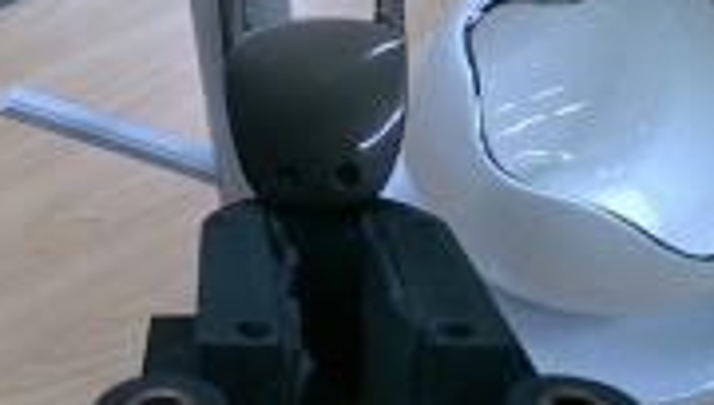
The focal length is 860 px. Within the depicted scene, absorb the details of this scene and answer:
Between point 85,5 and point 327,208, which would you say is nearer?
point 327,208

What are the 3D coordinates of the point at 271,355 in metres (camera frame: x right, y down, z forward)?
(-0.008, 0.014, 0.079)

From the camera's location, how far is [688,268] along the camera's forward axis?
0.898 ft

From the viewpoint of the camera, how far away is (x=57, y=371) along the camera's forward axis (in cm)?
31.7

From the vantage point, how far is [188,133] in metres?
0.413

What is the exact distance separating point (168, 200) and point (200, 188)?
0.016m

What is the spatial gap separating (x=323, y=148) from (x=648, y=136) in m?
0.277

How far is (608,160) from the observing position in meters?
0.366

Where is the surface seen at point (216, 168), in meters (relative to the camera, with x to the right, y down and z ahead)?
(-0.033, -0.008, 0.199)

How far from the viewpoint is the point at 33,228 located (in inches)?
14.47

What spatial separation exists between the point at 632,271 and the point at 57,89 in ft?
0.980

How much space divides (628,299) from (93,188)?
0.231 m

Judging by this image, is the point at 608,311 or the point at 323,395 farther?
the point at 608,311

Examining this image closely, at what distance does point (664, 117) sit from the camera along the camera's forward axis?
1.171 ft

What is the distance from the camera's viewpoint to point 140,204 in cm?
38.0

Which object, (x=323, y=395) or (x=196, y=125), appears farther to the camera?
(x=196, y=125)

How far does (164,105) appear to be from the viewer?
0.426 m

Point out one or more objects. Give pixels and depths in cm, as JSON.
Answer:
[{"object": "key fob", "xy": [311, 113], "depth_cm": 11.1}]
